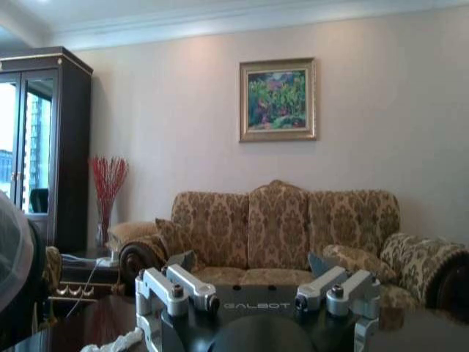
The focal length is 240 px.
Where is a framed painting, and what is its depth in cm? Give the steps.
Location: (277, 89)
Opposite edges: (240, 100), (315, 99)
Apparent size = √((315 - 240)² + (100 - 99)²) = 75 px
Actual size ≈ 77.6 cm
Depth = focal length · actual size / apparent size = 240 · 77.6 / 75 = 248.3 cm
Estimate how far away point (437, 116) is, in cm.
223.5
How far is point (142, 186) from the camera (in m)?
2.67
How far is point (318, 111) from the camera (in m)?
2.43
